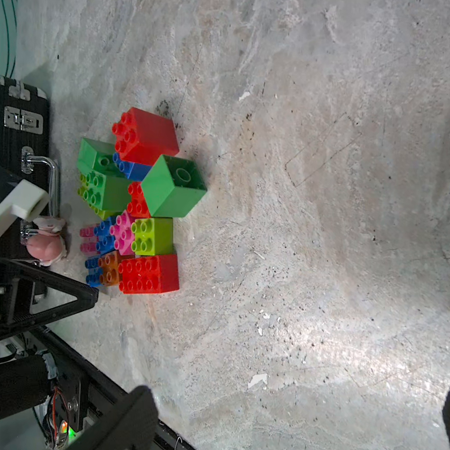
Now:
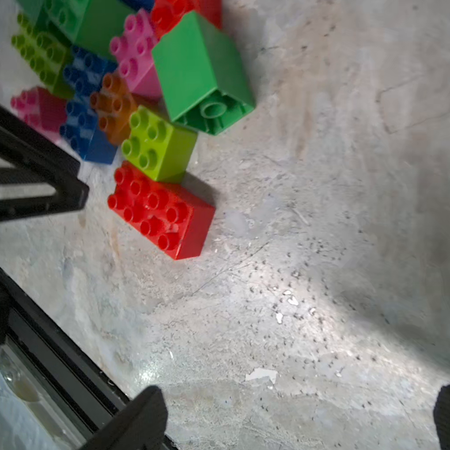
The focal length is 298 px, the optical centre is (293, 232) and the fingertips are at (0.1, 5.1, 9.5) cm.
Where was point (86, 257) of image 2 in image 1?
[135, 327]
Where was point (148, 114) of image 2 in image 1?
[141, 220]
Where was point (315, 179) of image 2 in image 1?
[262, 227]
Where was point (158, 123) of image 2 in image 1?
[146, 221]
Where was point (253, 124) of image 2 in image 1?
[221, 203]
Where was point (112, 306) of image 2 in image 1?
[155, 359]
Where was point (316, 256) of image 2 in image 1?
[273, 279]
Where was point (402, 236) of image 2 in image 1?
[317, 250]
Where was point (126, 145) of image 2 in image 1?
[133, 243]
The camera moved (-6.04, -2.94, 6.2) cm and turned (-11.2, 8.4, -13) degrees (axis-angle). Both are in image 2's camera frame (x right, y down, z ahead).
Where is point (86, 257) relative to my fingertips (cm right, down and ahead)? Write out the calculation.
In image 1: (135, 327)
Lens distortion: small, but non-square pixels can throw off triangulation
Estimated depth ≈ 23.4 cm
Right of the camera ≈ -16.3 cm
Down from the camera ≈ 1.8 cm
From the fingertips = (right, down, depth) - fingertips = (-16.3, 1.8, 23.4) - (0.1, 5.1, 9.5) = (-16.4, -3.3, 13.9) cm
Between the fingers? no
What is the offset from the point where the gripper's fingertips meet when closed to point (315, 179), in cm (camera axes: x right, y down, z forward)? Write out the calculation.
In image 1: (262, 227)
Lens distortion: small
Corrected for the turn = (262, 227) rotated by (11.2, -8.4, 13) degrees = (225, 155)
Disparity in x = 225 - 315 = -90 px
Pixels from centre = 225 - 293 = -68 px
Depth = (focal length * move right - pixels from centre * move ahead) / disparity = (298 * (-6.04) - (-68) * 6.2) / (-90) = (-1799.92 - (-421.6)) / (-90) = -1378.32 / (-90) = 15.3 cm
Right of the camera = (x - centre x) * depth / focal length = (315 - 293) * 15.3 / 298 = 1.1 cm
Down from the camera = (y - centre y) * depth / focal length = (179 - 232) * 15.3 / 298 = -2.7 cm
From the fingertips = (right, down, depth) - fingertips = (1.1, -2.7, 15.3) - (0.1, 5.1, 9.5) = (1.0, -7.8, 5.8) cm
Between the fingers? no
